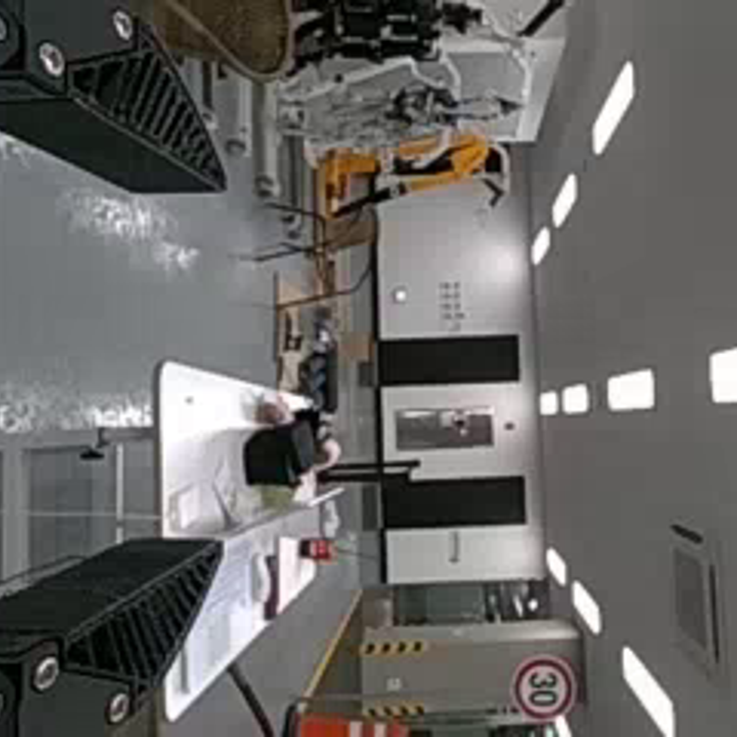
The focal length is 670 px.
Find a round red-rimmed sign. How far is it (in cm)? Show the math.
Position in the image: (545, 689)
Edge pixels: (514, 689), (575, 689)
Size in the image = 575 − 514 = 61 px
True size ≈ 46.1 cm
Distance = focal length × true size ÷ size in the image = 670 × 46.1 ÷ 61 = 506.3 cm
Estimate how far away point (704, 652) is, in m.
3.96
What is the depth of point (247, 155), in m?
3.84
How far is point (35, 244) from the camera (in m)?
2.06
